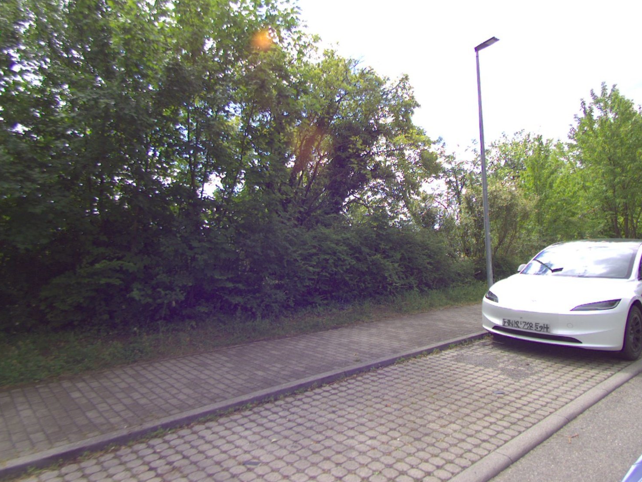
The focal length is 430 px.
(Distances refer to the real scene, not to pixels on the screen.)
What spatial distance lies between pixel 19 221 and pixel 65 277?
3.07 feet

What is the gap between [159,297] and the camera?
6.36m

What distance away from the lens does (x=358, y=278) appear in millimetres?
8964

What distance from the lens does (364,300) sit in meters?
8.72

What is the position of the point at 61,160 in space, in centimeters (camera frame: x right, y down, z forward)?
(-381, -113, 625)

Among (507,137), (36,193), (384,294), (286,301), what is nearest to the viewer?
(36,193)

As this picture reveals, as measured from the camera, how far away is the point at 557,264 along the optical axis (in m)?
7.59

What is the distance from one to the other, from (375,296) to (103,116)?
6.13 m

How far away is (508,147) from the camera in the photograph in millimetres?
48399

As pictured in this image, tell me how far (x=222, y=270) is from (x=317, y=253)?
1.74m

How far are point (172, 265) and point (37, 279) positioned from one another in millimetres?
2355

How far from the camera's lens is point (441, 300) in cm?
947

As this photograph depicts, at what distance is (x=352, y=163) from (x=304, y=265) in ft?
11.1

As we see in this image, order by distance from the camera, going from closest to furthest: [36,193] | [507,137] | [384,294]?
[36,193], [384,294], [507,137]

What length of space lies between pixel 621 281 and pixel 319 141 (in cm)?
690

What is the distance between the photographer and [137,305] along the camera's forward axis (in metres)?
6.34

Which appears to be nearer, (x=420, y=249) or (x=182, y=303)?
(x=182, y=303)

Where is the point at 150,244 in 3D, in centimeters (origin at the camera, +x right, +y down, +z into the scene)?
(-270, 6, 679)

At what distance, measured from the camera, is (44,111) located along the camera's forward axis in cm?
687

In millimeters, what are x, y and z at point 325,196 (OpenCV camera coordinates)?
(121, -979, 9824)

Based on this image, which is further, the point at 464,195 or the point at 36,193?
the point at 464,195

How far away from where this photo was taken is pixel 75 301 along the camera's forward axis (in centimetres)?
600
